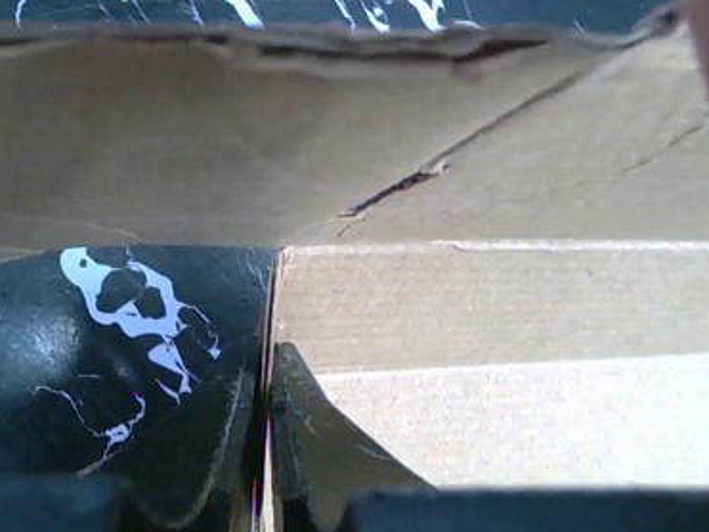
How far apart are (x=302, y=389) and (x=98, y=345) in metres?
0.126

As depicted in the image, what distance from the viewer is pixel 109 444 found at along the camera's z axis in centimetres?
21.6

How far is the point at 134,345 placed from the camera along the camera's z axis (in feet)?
0.733

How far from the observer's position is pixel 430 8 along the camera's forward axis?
0.296 metres

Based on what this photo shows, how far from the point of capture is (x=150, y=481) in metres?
0.076

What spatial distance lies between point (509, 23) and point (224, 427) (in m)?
0.263

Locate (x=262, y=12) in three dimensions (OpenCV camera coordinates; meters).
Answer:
(-0.033, -0.089, 0.259)

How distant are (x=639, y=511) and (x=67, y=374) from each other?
0.204 metres

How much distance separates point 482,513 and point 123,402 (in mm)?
203

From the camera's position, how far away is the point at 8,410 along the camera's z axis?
20.3 centimetres

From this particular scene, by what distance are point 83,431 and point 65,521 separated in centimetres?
19.7

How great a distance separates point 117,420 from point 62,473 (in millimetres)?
22

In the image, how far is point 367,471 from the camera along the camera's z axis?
8.4 cm

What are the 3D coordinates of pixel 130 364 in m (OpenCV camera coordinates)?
(-0.069, 0.030, 0.222)

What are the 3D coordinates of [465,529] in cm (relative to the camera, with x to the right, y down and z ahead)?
(0.5, 1.2, 3.4)

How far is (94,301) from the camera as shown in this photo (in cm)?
21.9

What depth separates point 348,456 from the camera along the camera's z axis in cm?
8.8

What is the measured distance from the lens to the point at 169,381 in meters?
0.228
